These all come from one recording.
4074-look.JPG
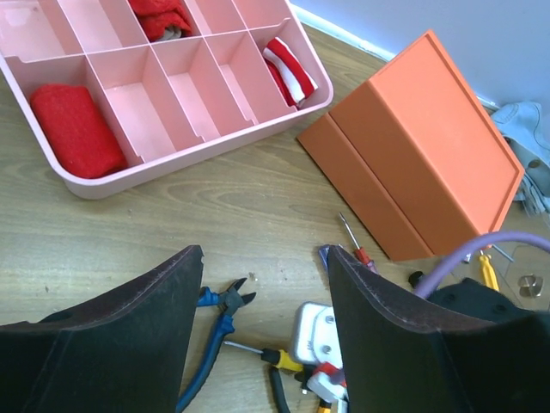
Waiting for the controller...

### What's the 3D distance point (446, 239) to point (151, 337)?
Close to 0.389 m.

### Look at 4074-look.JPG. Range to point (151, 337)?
Looks like 0.091 m.

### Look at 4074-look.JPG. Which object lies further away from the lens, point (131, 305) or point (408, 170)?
The farther one is point (408, 170).

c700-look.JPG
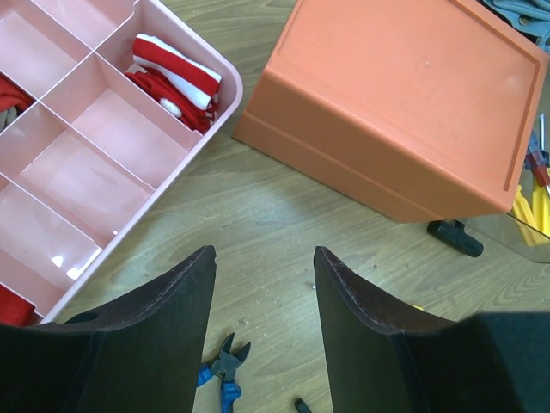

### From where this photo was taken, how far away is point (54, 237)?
I'd estimate 0.309 m.

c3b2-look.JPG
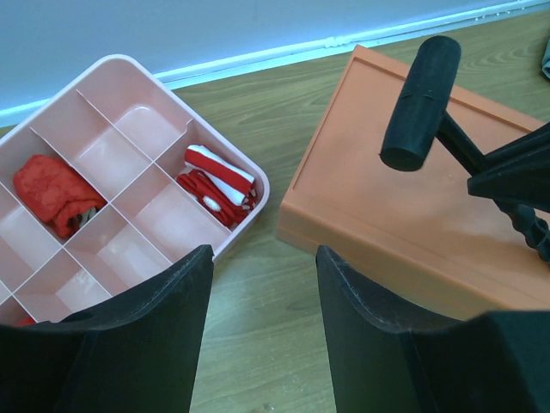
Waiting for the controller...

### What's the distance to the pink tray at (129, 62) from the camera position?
Its depth is about 0.354 m.

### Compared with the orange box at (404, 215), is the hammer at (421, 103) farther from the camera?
No

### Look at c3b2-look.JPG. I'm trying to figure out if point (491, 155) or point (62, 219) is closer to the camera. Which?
Should be point (491, 155).

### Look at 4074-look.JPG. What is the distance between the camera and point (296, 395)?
Estimated at 0.381 m.

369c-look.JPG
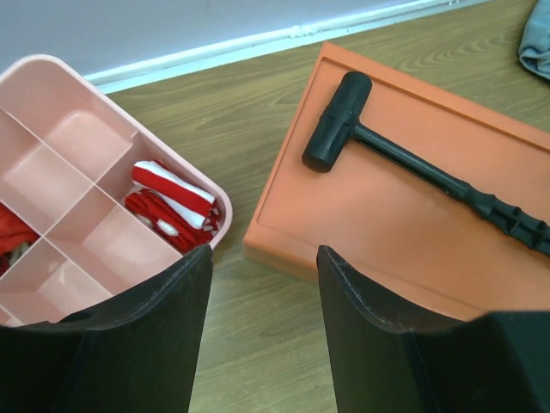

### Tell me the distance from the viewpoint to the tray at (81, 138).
Around 0.363 m.

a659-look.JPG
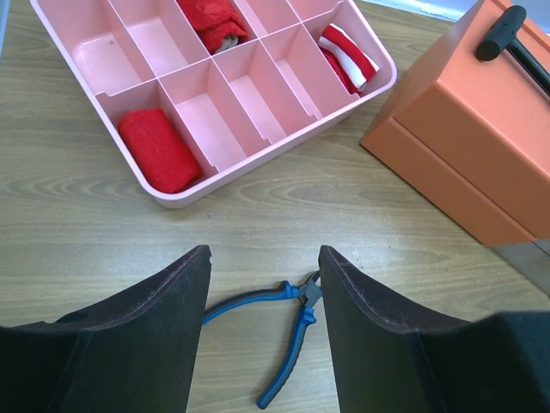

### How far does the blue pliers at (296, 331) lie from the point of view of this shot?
Around 0.356 m.

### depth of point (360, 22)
0.386 m from the camera.

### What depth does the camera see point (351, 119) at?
Around 0.452 m.

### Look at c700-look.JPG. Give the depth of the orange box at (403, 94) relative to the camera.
Close to 0.260 m.

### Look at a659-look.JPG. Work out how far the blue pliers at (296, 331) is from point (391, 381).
I'd say 0.311 m.

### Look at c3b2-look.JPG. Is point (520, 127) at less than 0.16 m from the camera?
No

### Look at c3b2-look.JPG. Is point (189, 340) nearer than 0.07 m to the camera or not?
No

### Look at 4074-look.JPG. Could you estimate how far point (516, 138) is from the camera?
Maybe 0.744 m.

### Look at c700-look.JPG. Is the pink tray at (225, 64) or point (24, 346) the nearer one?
Point (24, 346) is in front.

